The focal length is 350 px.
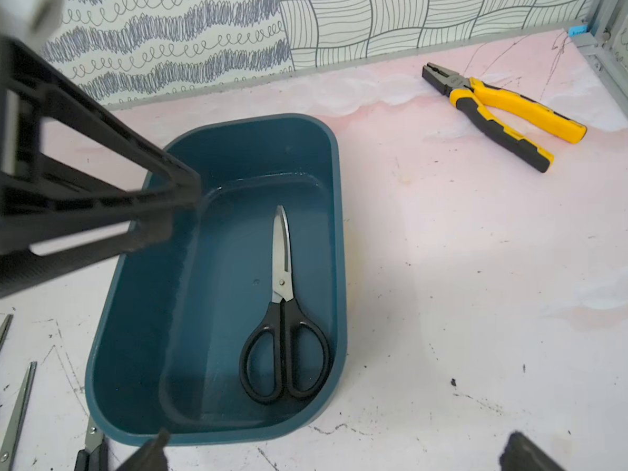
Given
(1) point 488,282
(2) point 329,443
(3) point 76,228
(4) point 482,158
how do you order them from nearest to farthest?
1. (3) point 76,228
2. (2) point 329,443
3. (1) point 488,282
4. (4) point 482,158

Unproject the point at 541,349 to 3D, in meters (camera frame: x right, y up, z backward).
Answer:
(0.160, -0.075, -0.238)

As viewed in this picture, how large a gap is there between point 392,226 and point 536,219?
4.75 inches

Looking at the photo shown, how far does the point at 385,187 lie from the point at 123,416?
266 mm

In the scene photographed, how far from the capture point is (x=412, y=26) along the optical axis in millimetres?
456

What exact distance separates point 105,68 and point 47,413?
0.40 metres

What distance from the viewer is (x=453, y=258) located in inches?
11.32

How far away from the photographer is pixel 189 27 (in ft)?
1.48

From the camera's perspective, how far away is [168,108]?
473 millimetres

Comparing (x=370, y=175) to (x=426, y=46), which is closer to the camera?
(x=370, y=175)

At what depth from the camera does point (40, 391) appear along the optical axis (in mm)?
294

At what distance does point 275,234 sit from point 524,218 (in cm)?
21.6

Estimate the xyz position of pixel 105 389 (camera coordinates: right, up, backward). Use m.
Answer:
(-0.129, -0.090, -0.222)

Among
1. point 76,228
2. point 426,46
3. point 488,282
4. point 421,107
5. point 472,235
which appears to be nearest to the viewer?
point 76,228

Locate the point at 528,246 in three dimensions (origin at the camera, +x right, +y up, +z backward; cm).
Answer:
(17.5, -0.9, -28.1)

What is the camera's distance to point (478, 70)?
1.328ft

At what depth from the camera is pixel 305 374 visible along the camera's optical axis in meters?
0.25

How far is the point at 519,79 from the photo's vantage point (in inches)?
15.21

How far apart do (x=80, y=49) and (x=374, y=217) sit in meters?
0.43

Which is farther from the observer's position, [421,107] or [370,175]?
[421,107]

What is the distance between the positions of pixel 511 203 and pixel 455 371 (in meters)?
0.15

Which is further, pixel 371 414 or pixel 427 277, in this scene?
pixel 427 277

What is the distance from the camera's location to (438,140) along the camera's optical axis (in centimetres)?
36.0
